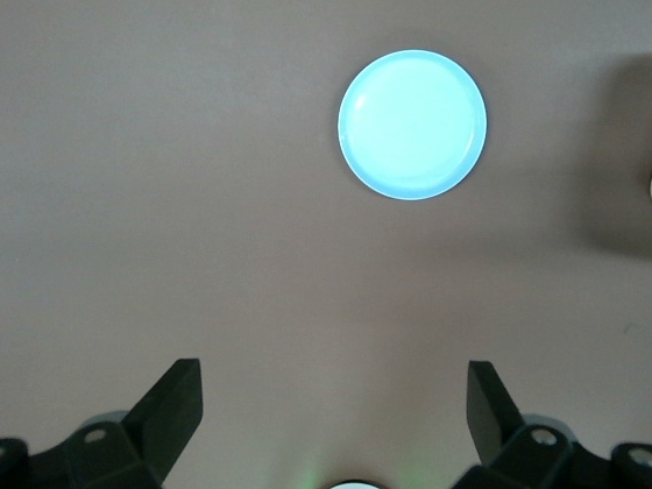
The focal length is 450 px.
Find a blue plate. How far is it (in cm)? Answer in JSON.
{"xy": [411, 118], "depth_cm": 57.7}
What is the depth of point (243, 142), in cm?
60.4
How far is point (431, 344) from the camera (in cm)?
64.7
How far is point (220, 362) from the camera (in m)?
0.674
